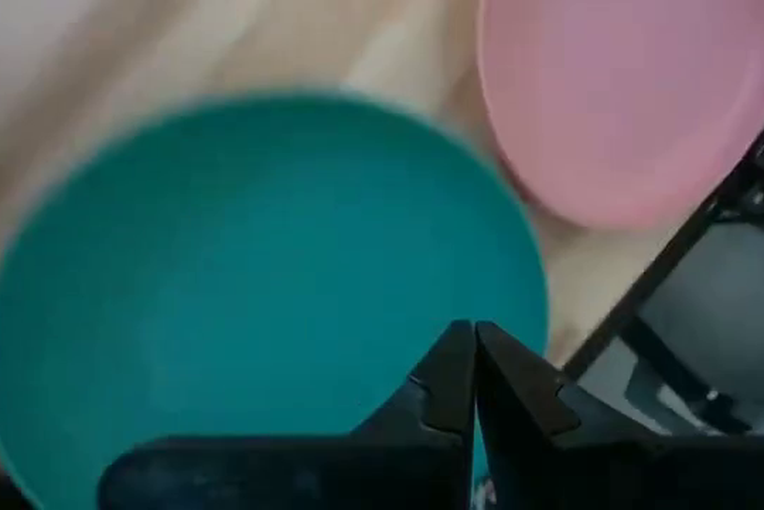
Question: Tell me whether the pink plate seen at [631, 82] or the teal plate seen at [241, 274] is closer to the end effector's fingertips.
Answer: The teal plate is the nearer one.

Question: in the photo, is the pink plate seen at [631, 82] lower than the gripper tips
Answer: No.

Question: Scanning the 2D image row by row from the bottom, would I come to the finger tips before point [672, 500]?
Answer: No.

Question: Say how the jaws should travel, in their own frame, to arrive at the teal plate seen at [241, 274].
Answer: The hand-frame displacement from the fingertips to the teal plate seen at [241, 274] is 107 mm to the left, 30 mm down and 117 mm forward.

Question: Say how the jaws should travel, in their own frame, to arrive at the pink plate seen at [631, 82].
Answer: The gripper should go 100 mm to the right, 61 mm up and 177 mm forward.

